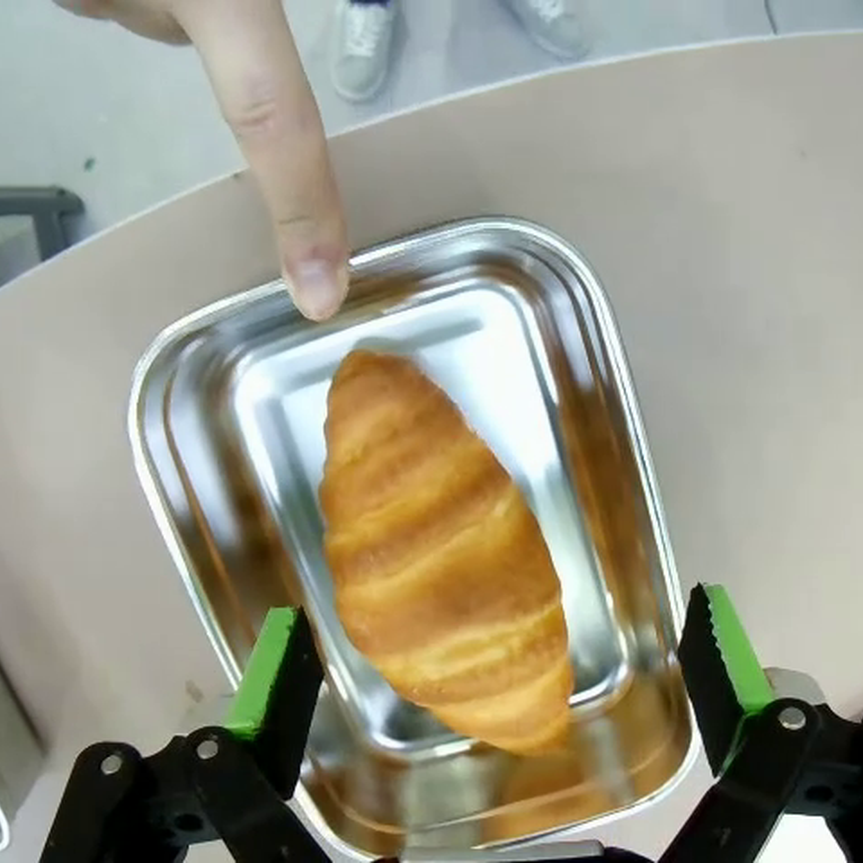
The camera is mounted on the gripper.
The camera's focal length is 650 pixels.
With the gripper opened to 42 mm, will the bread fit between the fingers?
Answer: Nope
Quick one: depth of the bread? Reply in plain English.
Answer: The distance from the camera to the bread is 177 mm.
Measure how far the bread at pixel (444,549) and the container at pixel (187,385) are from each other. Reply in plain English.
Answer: Between the bread and the container, the distance is 86 mm.
